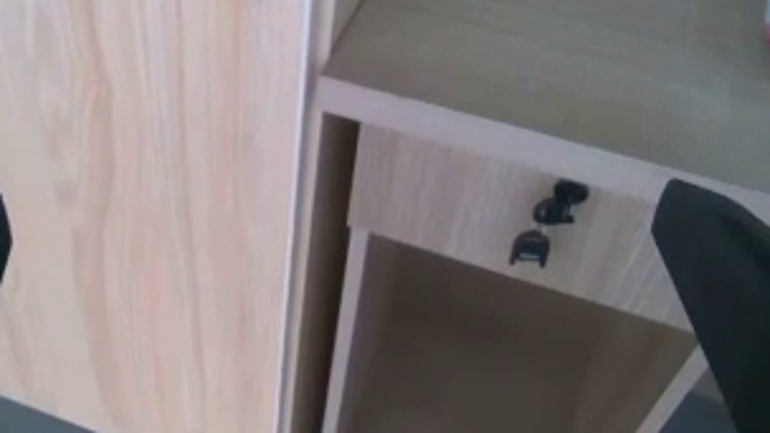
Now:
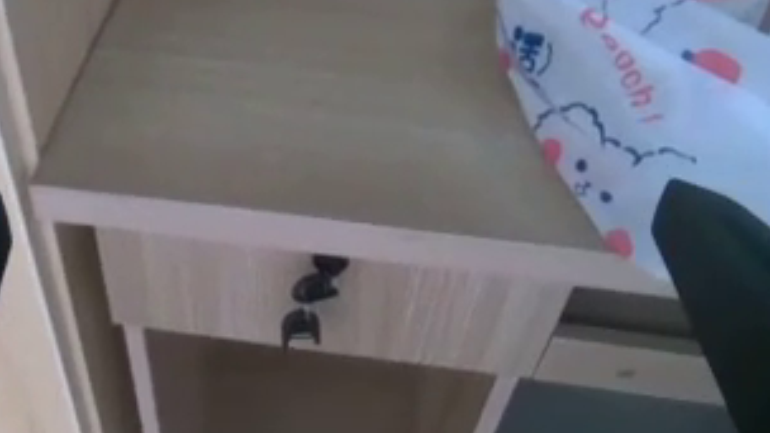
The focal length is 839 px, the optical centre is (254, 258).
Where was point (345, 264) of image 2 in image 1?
[586, 195]
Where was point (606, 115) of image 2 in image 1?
out of view
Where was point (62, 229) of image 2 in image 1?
[330, 121]
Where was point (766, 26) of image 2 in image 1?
out of view
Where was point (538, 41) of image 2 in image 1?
out of view
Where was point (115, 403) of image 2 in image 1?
[314, 313]
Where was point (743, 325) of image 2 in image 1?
on the gripper
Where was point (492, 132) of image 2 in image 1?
[749, 98]
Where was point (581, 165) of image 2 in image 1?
out of view
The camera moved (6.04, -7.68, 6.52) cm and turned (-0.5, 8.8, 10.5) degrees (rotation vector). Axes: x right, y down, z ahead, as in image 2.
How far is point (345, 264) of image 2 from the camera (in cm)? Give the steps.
Same point in image 1: (586, 195)
Lens distortion: small
Without the rotation = (586, 195) rotated by (0.5, -8.8, -10.5) degrees = (429, 145)
Shift in y = 145 - 264 = -119 px
Pixels from centre = 145 - 258 = -113 px
Depth = (focal length × move down - pixels from centre × move ahead) / shift = (839 × (-7.68) - (-113) × 6.52) / (-119) = (-6443.52 - (-736.76)) / (-119) = -5706.76 / (-119) = 48.0 cm
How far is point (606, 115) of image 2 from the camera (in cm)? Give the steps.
Same point in image 1: out of view, so can't triangulate
Depth by eye ≈ 42.0 cm
